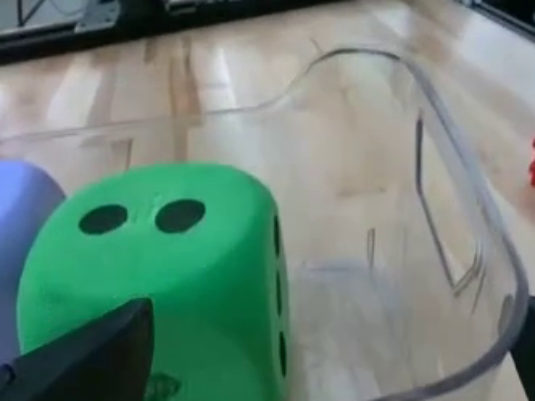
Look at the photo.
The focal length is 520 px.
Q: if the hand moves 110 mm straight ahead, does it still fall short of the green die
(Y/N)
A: N.
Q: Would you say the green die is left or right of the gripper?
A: Left.
